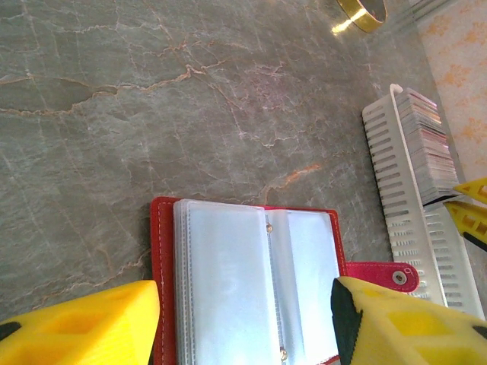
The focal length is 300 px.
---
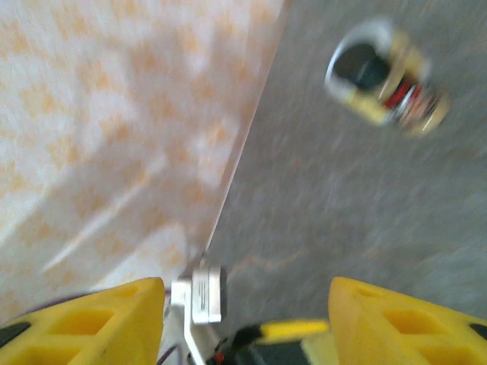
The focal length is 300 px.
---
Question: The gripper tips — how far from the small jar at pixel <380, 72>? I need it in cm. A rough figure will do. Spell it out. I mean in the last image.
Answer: twenty centimetres

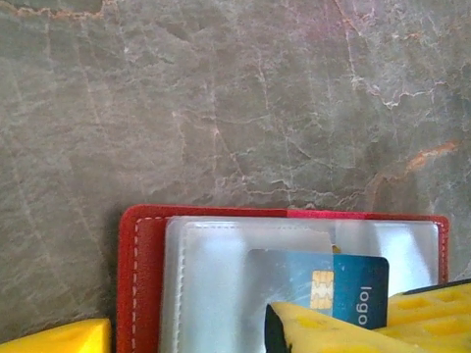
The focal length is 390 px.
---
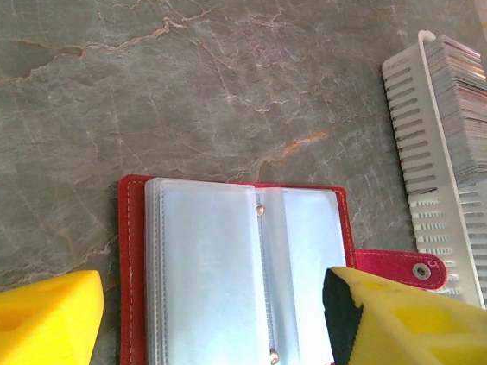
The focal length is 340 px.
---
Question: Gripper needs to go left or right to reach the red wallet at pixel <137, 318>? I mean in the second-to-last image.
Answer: left

